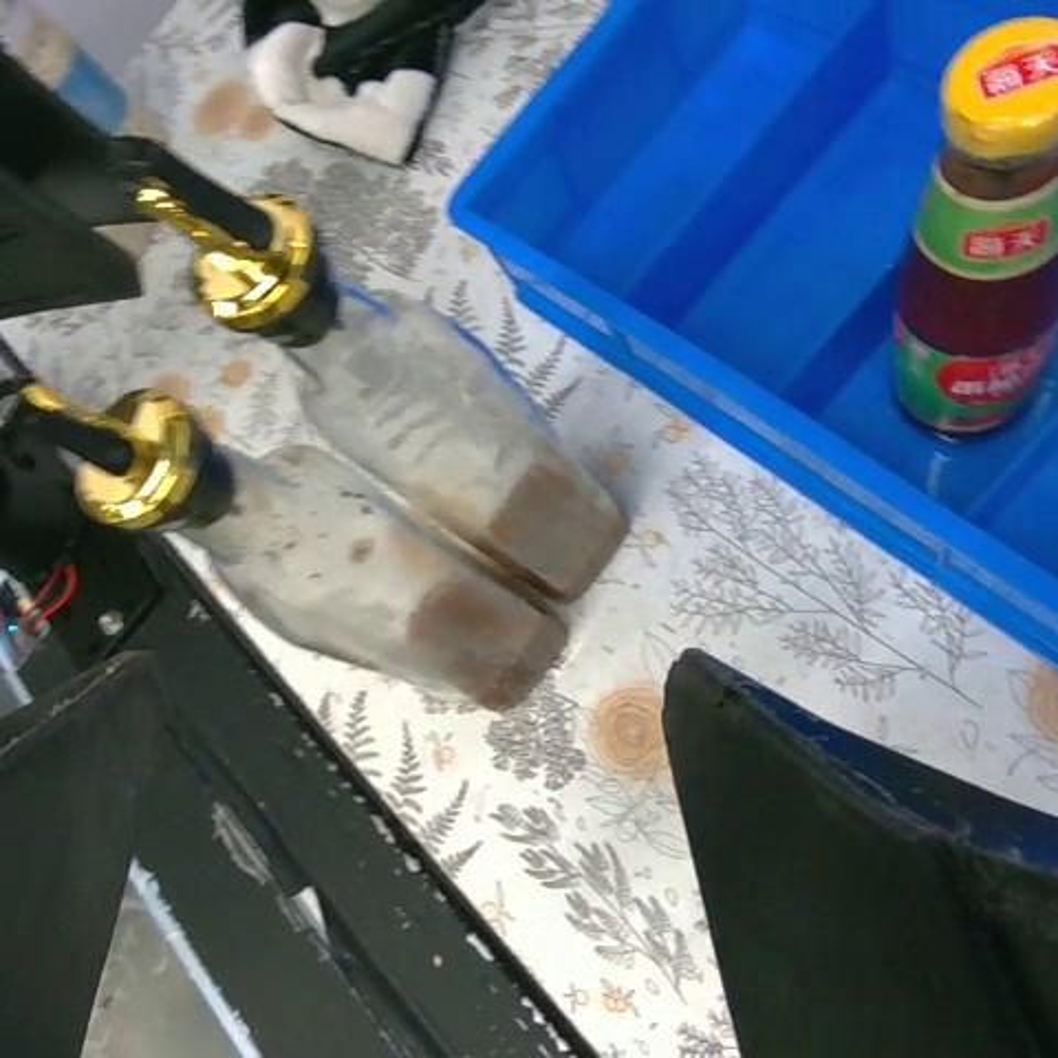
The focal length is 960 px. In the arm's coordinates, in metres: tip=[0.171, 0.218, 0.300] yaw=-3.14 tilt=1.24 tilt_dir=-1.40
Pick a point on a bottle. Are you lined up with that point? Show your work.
Bottle: pixel (986, 270)
Going straight down, the gripper lands at: (722, 781)
Error right in the image ~ 0.111 m
Error up in the image ~ 0.133 m
Image right, in the arm's axes = (cos(yaw), sin(yaw)) = (cos(-3.14), sin(-3.14)) = (-1.000, -0.002)
Image up, in the arm's axes = (-sin(yaw), cos(yaw)) = (0.002, -1.000)
Move = error right * image right + error up * image up = 0.111 * (-1.000, -0.002) + 0.133 * (0.002, -1.000) = (-0.111, -0.133) m
Goal = tip + move = (0.171, 0.218) + (-0.111, -0.133) = (0.060, 0.085) m
Length of the move = sqrt((-0.111)**2 + (-0.133)**2) = 0.173 m
Lined up (within 0.02 m)? 0.173 >= 0.02, so no
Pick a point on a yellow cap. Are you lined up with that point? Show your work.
Yellow cap: pixel (1019, 87)
Going straight down, the gripper lands at: (722, 781)
Error right in the image ~ 0.117 m
Error up in the image ~ 0.147 m
Image right, in the arm's axes = (cos(yaw), sin(yaw)) = (cos(-3.14), sin(-3.14)) = (-1.000, -0.002)
Image up, in the arm's axes = (-sin(yaw), cos(yaw)) = (0.002, -1.000)
Move = error right * image right + error up * image up = 0.117 * (-1.000, -0.002) + 0.147 * (0.002, -1.000) = (-0.117, -0.147) m
Goal = tip + move = (0.171, 0.218) + (-0.117, -0.147) = (0.054, 0.071) m
Length of the move = sqrt((-0.117)**2 + (-0.147)**2) = 0.188 m
Lined up (within 0.02 m)? 0.188 >= 0.02, so no
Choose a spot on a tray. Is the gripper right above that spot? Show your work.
Tray: pixel (699, 241)
Going straight down, the gripper lands at: (722, 781)
Error right in the image ~ 0.020 m, after correcting for the viewing angle (in raw pixels, the point is left of the landing spot)
Error up in the image ~ 0.231 m
Image right, in the arm's axes = (cos(yaw), sin(yaw)) = (cos(-3.14), sin(-3.14)) = (-1.000, -0.002)
Image up, in the arm's axes = (-sin(yaw), cos(yaw)) = (0.002, -1.000)
Move = error right * image right + error up * image up = 0.020 * (-1.000, -0.002) + 0.231 * (0.002, -1.000) = (-0.020, -0.231) m
Goal = tip + move = (0.171, 0.218) + (-0.020, -0.231) = (0.151, -0.013) m
Length of the move = sqrt((-0.020)**2 + (-0.231)**2) = 0.232 m
Lined up (within 0.02 m)? 0.232 >= 0.02, so no
